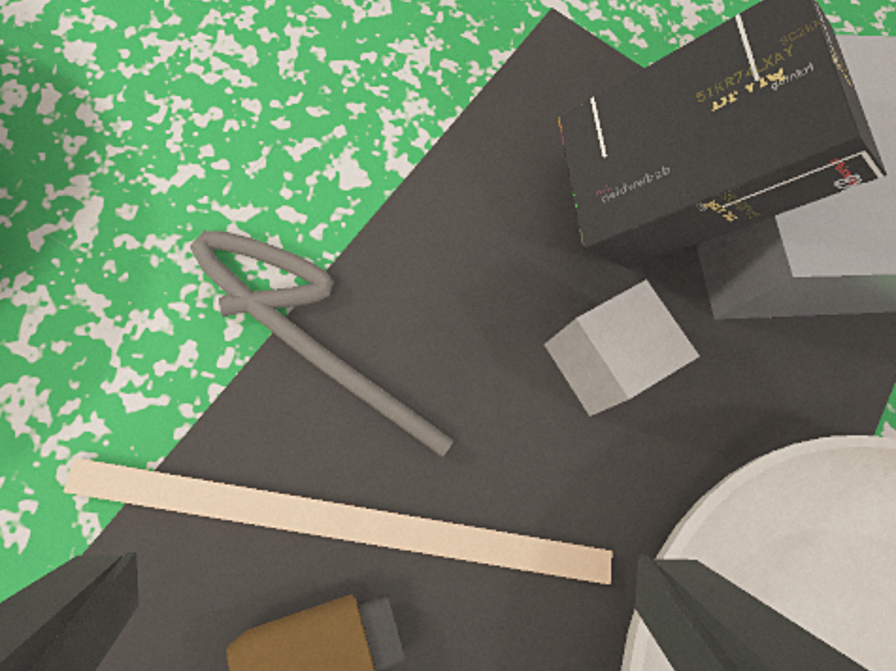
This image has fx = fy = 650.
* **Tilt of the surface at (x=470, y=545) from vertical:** 90 degrees
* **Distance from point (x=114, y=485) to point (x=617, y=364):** 6 in
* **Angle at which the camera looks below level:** 69 degrees
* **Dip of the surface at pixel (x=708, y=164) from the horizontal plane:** 54 degrees
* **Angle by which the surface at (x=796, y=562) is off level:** 0 degrees
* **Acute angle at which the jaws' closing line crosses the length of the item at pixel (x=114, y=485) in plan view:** 9 degrees
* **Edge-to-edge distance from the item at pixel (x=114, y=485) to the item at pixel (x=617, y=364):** 2 in
